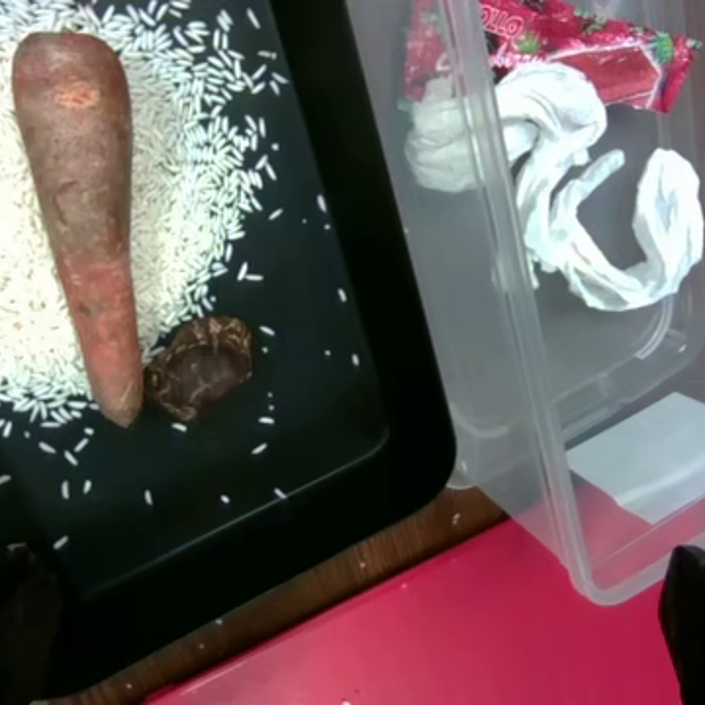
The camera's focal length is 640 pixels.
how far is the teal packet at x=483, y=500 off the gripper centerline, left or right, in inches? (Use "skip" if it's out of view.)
skip

